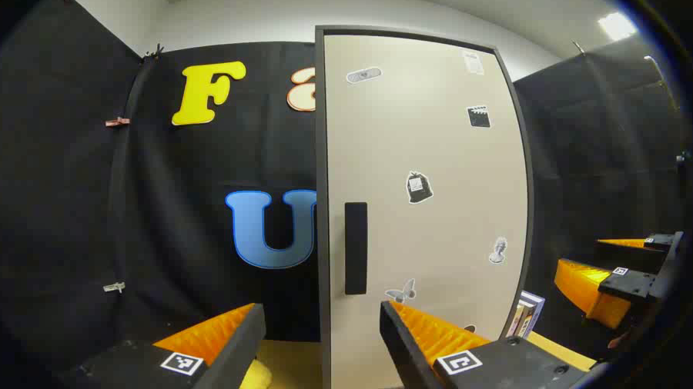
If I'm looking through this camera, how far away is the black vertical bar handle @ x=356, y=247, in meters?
0.319 meters
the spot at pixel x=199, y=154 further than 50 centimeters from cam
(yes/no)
Yes
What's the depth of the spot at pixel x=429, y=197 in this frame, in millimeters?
344 millimeters
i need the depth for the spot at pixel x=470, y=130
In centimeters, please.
34.5 centimeters
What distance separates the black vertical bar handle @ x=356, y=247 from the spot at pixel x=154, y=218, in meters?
0.758 meters
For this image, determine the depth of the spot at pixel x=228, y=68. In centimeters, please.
78.7 centimeters
